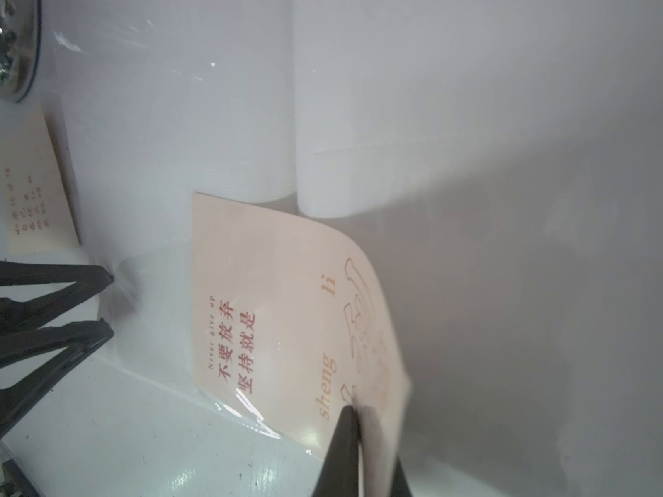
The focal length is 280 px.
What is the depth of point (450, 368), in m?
0.10
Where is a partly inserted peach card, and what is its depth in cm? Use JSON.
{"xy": [296, 353], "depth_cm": 12.3}
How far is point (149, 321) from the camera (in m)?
0.18
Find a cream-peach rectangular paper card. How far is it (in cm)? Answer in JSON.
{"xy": [39, 225], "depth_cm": 25.0}
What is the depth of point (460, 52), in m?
0.09
